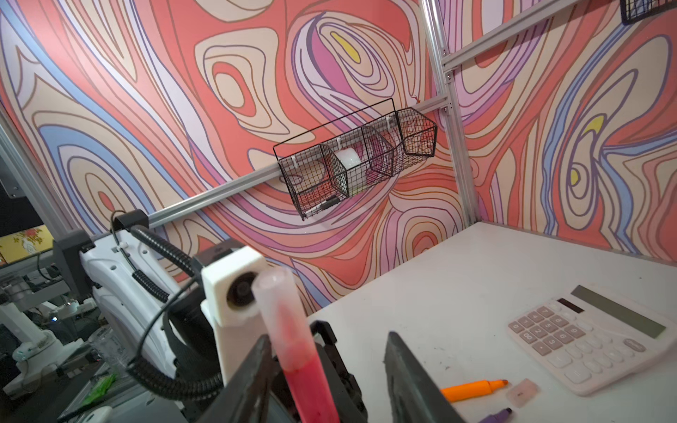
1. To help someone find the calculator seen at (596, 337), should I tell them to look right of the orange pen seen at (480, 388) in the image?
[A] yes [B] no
A
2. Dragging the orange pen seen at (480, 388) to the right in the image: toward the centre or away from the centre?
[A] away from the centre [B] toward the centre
A
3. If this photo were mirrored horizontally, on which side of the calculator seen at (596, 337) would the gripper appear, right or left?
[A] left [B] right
B
